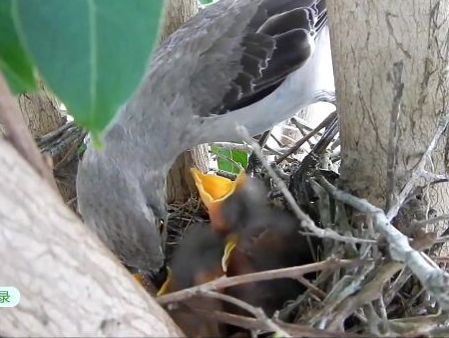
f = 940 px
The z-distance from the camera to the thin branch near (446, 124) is 32 centimetres.
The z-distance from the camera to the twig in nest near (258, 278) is 28 centimetres.
